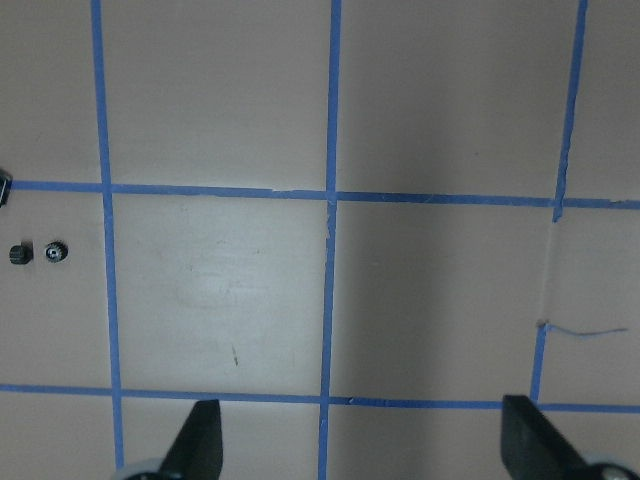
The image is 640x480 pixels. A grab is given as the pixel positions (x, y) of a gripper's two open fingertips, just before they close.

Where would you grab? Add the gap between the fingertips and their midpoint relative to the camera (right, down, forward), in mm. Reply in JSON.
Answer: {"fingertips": [[6, 250], [38, 256]], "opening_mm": 36, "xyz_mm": [-327, 13, 505]}

